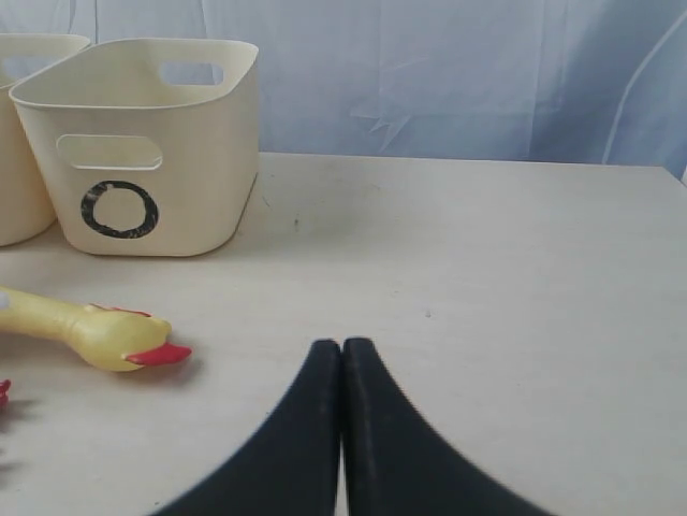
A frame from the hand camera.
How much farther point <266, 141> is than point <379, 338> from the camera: 416 mm.
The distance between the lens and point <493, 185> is 622 mm.
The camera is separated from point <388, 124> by 789 mm.
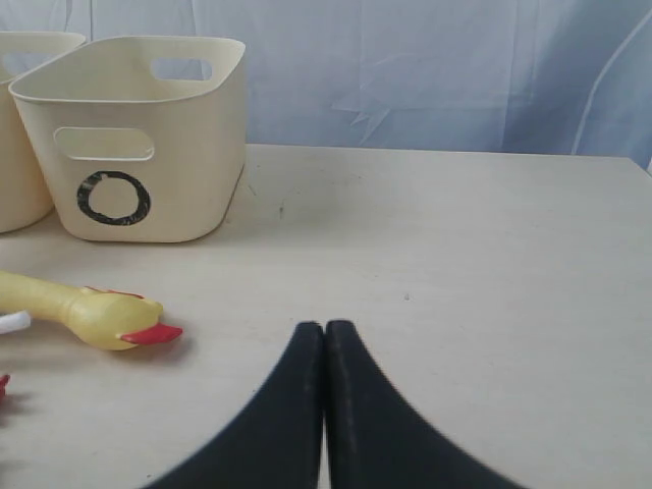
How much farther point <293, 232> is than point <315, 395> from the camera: 423 mm.
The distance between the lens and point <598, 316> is 409 mm.
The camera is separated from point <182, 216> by 470 mm.
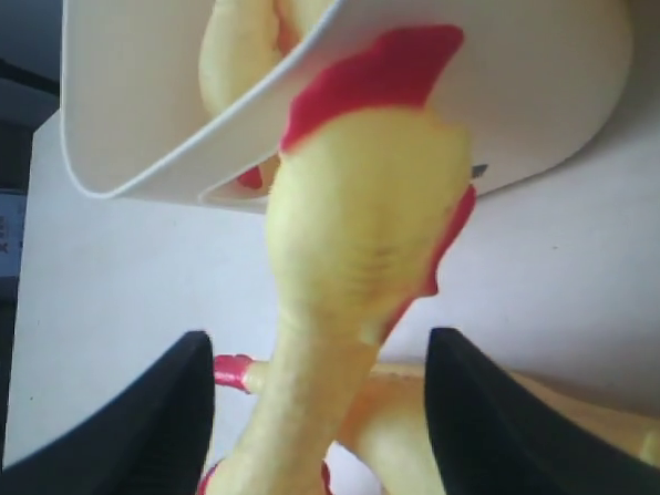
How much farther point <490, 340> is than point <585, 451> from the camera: 162 mm.
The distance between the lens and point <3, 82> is 815 mm.
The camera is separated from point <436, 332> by 112 mm.
